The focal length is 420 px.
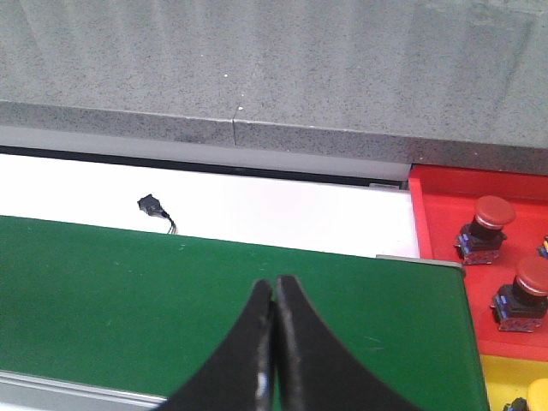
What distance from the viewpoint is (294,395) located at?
0.213 ft

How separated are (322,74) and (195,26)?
0.26m

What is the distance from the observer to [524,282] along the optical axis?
1.220ft

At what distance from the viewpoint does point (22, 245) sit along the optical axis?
1.321 feet

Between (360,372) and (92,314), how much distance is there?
0.33 metres

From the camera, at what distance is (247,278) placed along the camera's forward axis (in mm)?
374

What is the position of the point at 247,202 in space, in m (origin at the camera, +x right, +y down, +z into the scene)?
(-0.030, 0.009, 0.543)

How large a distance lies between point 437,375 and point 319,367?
0.29 meters

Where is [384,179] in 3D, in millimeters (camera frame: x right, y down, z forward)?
(150, -22, 562)

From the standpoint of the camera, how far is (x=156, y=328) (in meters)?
0.34

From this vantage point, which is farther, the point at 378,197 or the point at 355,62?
the point at 355,62

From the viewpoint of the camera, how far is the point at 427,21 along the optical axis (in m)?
0.73

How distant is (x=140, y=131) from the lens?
0.54 m

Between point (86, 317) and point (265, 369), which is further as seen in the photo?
point (86, 317)

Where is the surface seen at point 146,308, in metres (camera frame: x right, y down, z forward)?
(-0.104, 0.094, 0.354)

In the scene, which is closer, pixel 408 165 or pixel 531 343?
pixel 531 343

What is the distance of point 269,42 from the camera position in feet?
2.21

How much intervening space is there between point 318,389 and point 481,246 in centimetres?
44.1

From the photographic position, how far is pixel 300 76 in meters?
0.59

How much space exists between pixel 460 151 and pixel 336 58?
0.24 m

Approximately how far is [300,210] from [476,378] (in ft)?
0.89

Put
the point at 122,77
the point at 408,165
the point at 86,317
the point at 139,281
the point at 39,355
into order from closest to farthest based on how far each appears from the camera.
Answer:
1. the point at 39,355
2. the point at 86,317
3. the point at 139,281
4. the point at 408,165
5. the point at 122,77

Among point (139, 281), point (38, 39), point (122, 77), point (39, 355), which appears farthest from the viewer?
point (38, 39)
